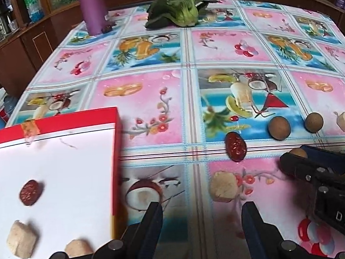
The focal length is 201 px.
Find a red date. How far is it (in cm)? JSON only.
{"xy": [235, 145], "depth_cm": 17.9}
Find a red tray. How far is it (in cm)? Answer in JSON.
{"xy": [116, 137], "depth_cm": 17.3}
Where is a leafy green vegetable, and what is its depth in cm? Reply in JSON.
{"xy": [177, 10], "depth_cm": 31.3}
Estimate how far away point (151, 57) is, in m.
0.285
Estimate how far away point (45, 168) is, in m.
0.169
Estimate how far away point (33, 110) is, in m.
0.221
